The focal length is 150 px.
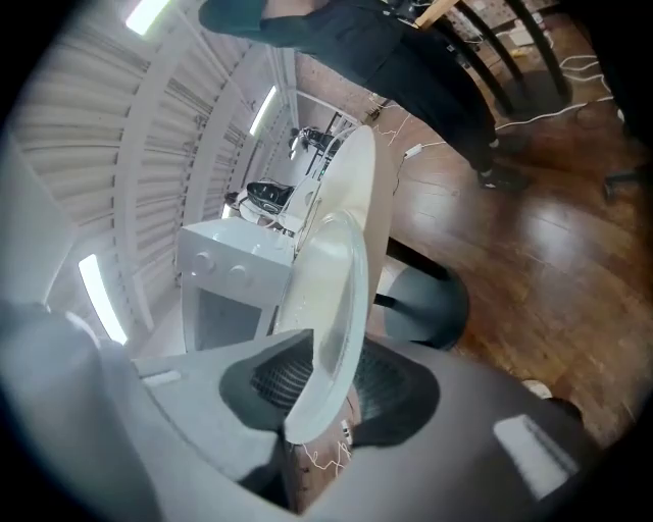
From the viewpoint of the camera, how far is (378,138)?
138mm

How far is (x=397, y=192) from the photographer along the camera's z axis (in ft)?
4.151

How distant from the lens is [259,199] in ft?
4.088

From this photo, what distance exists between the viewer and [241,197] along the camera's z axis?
1318 mm

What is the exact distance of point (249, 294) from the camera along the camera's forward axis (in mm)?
268

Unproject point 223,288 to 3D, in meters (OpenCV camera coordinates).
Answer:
(-0.197, 0.055, 0.253)

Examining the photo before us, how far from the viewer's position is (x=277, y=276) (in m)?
0.265

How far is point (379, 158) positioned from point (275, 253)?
0.816 feet

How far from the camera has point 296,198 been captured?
533 mm

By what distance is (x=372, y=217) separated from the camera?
3.93 inches

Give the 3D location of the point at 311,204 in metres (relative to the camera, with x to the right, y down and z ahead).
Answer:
(-0.063, -0.193, 0.531)

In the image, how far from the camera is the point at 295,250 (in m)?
0.388

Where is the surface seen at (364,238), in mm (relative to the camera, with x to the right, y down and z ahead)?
(22, -13, 95)
